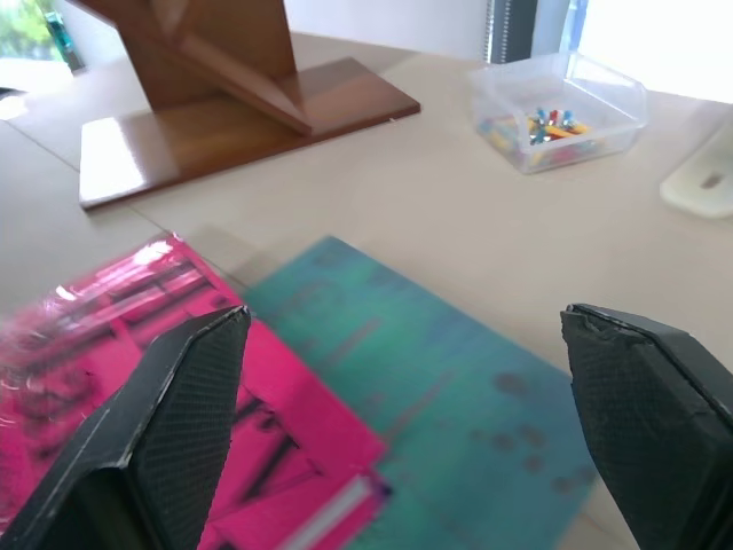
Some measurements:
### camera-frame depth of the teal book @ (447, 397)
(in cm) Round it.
17 centimetres

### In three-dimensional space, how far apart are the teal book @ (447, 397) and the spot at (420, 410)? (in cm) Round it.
1 centimetre

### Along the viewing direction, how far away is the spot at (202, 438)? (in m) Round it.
0.07 metres

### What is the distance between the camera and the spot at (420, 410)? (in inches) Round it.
7 inches

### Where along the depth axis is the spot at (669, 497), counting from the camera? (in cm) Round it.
6 centimetres

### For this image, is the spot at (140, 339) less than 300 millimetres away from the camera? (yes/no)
yes

